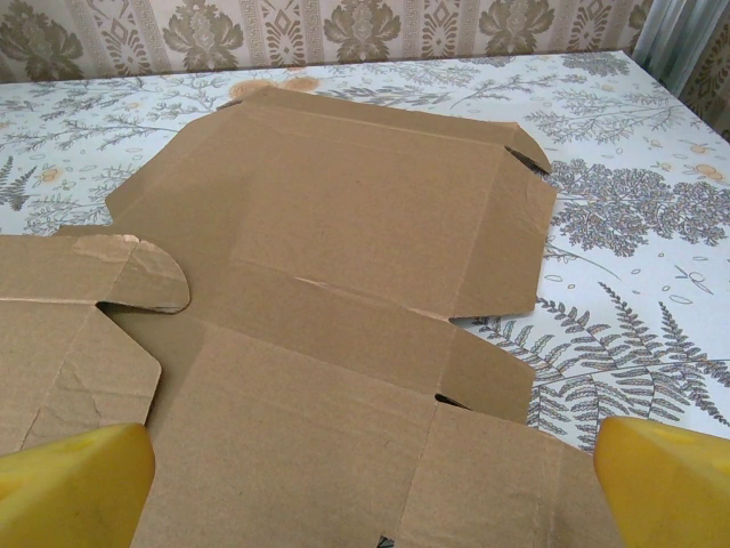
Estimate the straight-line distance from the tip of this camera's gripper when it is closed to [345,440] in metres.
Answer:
0.07

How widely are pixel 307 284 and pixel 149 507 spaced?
10.6 centimetres

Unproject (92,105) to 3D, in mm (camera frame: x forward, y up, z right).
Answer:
(361, 137, -226)

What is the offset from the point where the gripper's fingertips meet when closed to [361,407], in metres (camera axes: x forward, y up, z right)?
(0.077, -0.015, -0.004)

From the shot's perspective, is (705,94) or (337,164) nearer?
(337,164)

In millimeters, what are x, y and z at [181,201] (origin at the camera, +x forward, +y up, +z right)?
(250, 41, -105)

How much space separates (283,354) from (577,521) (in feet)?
0.40

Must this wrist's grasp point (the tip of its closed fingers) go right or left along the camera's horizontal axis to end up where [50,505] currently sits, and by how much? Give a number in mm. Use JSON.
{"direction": "left", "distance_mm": 49}

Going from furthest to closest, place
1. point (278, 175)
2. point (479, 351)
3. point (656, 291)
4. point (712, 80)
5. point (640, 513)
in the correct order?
point (712, 80) → point (278, 175) → point (656, 291) → point (479, 351) → point (640, 513)

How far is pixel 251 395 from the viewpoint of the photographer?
175 millimetres

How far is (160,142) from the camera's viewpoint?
32.2 centimetres

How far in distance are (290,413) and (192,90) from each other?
316mm

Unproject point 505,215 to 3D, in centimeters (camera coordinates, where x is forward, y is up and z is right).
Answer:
(24.7, 3.2, 7.6)

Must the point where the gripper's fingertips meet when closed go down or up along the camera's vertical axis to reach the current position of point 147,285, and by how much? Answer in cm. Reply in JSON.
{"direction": "up", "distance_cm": 3.0}

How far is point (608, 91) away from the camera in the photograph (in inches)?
14.26

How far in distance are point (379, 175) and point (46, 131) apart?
263mm

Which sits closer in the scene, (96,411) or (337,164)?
(96,411)

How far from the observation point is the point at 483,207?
0.823ft

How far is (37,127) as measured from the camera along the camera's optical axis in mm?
339

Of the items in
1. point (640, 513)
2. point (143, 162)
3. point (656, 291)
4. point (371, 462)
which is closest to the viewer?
point (640, 513)

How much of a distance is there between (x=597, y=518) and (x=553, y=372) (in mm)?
60

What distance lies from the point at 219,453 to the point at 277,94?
279 millimetres

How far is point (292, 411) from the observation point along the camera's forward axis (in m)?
0.17

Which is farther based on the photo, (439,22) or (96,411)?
(439,22)

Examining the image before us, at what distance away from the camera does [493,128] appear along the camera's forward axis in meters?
0.31

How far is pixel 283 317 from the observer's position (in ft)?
0.65

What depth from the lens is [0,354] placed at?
18.5 cm
